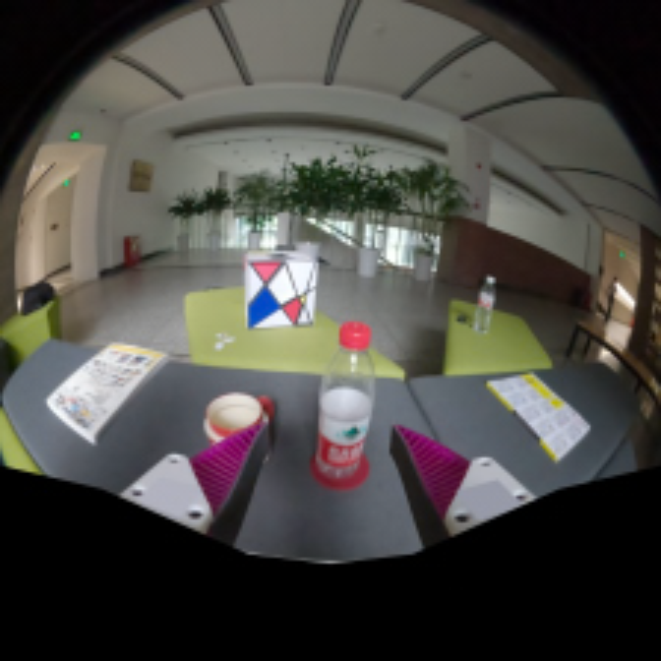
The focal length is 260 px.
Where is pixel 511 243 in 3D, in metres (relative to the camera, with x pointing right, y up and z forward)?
(3.551, 1.691, 3.916)

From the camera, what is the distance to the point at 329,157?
5720 mm

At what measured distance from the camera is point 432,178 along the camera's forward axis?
308.9 centimetres

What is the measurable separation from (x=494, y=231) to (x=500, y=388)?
179.83 inches

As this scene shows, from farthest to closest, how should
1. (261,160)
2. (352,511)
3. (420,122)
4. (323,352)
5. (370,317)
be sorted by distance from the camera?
(261,160) → (420,122) → (370,317) → (323,352) → (352,511)

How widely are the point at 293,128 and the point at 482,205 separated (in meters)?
4.11

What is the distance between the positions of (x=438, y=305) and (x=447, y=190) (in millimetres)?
1910

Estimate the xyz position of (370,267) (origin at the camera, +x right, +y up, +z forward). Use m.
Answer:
(0.558, 0.887, 3.563)

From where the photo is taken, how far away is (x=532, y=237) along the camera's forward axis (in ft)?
18.76

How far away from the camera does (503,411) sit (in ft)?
1.58

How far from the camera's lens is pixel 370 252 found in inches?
136.62

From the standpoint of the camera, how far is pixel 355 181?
3201mm

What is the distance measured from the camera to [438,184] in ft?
10.24

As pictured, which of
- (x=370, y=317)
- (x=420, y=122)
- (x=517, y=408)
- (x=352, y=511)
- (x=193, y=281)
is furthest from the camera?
(x=420, y=122)

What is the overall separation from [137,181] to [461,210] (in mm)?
6062

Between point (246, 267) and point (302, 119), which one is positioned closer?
point (246, 267)

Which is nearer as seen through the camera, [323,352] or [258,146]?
[323,352]

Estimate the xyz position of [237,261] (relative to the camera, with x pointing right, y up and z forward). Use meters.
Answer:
(-1.558, 1.143, 4.015)

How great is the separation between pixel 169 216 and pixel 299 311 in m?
6.18

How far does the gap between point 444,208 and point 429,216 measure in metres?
0.34

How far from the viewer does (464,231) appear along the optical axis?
3730 millimetres

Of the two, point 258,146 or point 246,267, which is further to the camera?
point 258,146

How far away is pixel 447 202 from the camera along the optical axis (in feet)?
10.80
